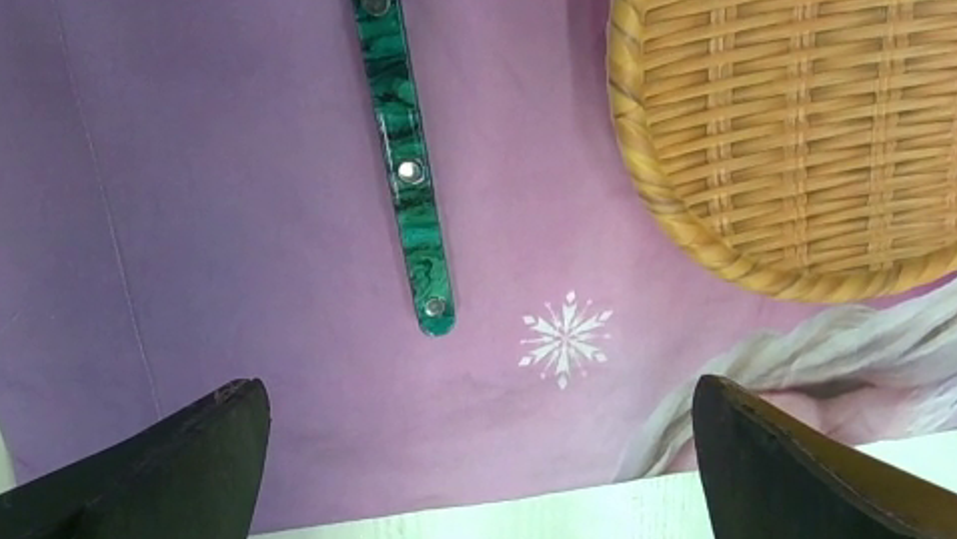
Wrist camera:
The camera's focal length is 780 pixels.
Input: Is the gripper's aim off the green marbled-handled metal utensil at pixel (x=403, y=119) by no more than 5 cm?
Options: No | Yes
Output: Yes
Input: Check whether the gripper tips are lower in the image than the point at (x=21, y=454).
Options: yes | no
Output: no
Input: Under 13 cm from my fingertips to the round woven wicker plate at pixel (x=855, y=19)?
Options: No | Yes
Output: No
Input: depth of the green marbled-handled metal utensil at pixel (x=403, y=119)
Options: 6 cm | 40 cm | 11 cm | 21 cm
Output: 21 cm
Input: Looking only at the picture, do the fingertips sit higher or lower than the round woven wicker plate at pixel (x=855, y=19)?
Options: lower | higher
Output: lower
